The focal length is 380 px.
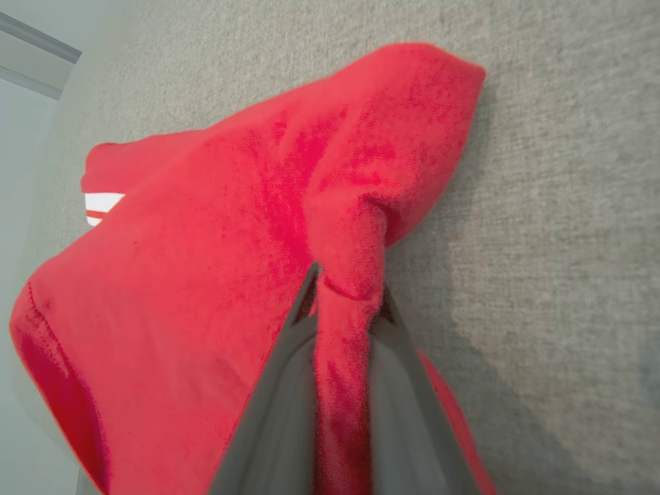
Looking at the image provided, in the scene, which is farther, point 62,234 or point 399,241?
point 62,234

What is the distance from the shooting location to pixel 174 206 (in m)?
0.128

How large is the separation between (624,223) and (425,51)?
0.182ft

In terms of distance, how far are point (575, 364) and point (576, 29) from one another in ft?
0.248

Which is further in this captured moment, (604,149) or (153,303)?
(153,303)

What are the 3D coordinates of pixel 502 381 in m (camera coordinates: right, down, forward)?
(0.039, 0.031, 0.087)

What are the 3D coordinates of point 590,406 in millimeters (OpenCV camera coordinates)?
(53, 32, 76)

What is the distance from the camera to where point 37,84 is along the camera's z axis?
83.3cm

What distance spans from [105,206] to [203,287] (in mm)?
97

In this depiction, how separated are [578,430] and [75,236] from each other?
1.090 ft

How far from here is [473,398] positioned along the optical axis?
9.1 cm

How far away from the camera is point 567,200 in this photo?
82mm

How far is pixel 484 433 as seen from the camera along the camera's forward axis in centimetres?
8.9

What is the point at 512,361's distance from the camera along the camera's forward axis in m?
0.086

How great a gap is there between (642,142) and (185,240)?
0.123 metres

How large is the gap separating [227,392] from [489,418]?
0.239ft

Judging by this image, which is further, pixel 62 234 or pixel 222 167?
pixel 62 234

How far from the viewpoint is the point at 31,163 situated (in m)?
0.808

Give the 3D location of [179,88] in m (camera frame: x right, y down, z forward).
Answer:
(-0.086, -0.091, 0.212)

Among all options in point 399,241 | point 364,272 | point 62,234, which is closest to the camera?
point 364,272

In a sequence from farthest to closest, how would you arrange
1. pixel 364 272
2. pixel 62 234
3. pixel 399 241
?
pixel 62 234, pixel 399 241, pixel 364 272

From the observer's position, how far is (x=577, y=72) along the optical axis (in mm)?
84

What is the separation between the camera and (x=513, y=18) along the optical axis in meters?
0.095
